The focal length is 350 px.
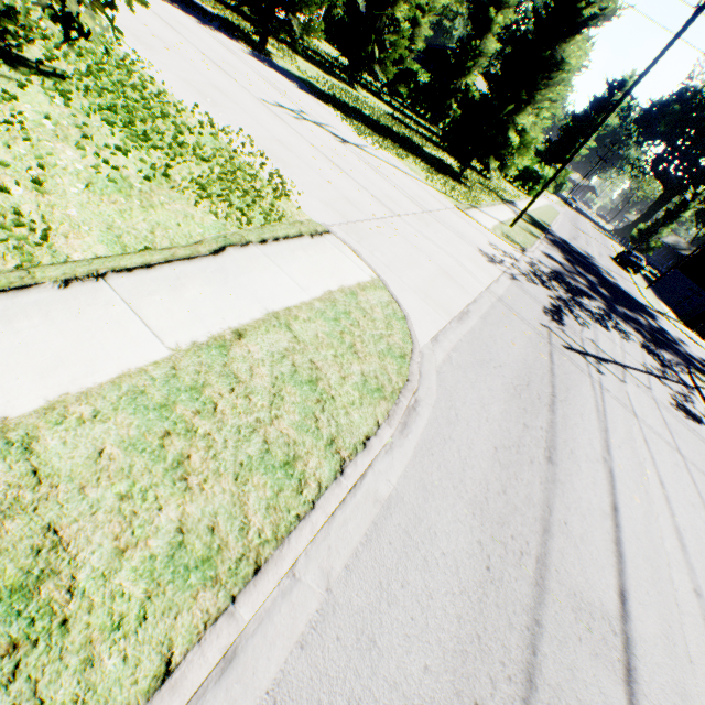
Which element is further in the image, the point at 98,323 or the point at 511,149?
the point at 511,149

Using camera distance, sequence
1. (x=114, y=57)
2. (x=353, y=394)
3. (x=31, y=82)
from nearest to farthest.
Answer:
1. (x=353, y=394)
2. (x=31, y=82)
3. (x=114, y=57)

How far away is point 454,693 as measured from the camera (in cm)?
274

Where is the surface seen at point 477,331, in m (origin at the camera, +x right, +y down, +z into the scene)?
(2.65, -0.45, 7.46)

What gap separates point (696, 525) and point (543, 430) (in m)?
3.68

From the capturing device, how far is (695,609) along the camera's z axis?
4883mm

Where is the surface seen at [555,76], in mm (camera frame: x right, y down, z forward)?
(10153, -13785, 17609)

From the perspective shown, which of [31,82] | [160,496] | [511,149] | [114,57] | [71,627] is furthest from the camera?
[511,149]

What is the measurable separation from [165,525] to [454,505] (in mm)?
2958

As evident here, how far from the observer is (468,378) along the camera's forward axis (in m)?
5.97

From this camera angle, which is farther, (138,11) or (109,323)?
(138,11)

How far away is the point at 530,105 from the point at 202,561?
78.9ft

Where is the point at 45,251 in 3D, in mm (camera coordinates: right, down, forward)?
(-3080, -1012, 3539)

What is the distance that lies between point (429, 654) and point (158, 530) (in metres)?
2.33

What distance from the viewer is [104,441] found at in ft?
8.50

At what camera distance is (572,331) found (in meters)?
11.1

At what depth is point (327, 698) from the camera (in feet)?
7.70

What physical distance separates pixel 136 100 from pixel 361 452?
7.68 metres

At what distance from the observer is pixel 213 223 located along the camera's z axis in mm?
5316

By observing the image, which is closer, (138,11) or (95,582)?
(95,582)

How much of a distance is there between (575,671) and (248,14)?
32330 millimetres

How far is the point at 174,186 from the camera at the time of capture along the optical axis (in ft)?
17.6

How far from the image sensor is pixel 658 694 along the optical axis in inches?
144
